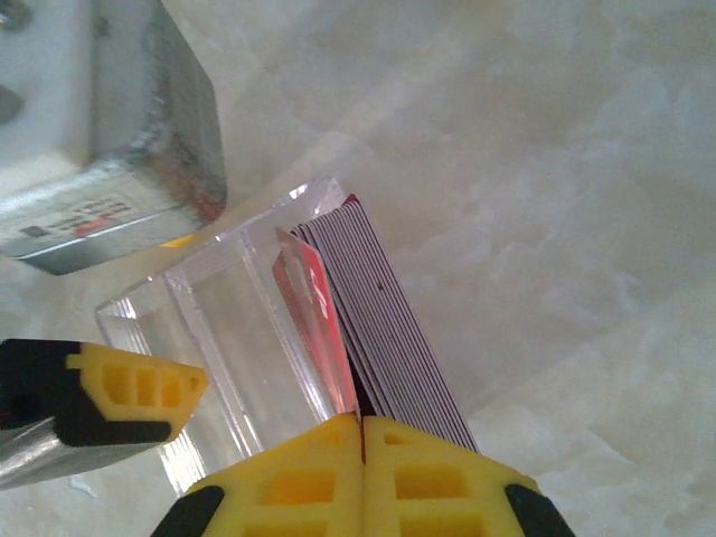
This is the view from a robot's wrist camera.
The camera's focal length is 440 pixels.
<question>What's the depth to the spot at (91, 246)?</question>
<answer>~3.4 inches</answer>
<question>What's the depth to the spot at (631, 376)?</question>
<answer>~7.0 inches</answer>
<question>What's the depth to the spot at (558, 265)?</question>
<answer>~7.1 inches</answer>
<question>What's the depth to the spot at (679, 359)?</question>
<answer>~6.9 inches</answer>
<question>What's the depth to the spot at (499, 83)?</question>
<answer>~7.2 inches</answer>
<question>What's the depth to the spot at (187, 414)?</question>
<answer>~5.6 inches</answer>
